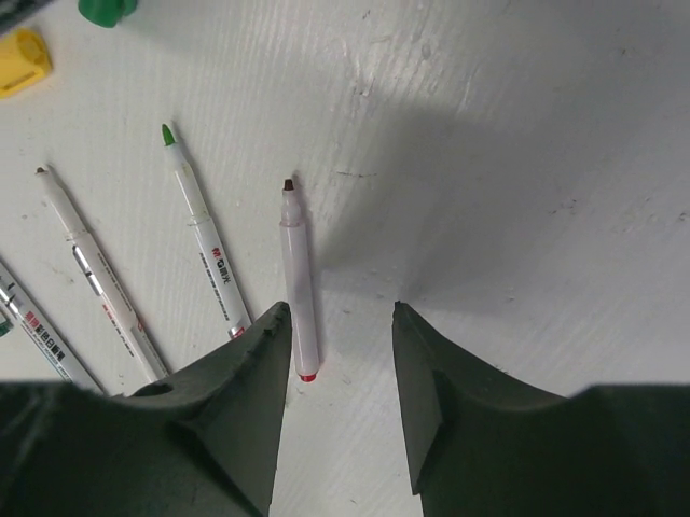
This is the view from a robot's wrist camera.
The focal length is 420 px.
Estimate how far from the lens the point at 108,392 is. Estimated at 23.8 centimeters.
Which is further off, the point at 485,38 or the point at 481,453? Farther: the point at 485,38
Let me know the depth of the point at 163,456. 5.2 centimeters, roughly.
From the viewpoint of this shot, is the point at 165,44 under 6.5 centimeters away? No.
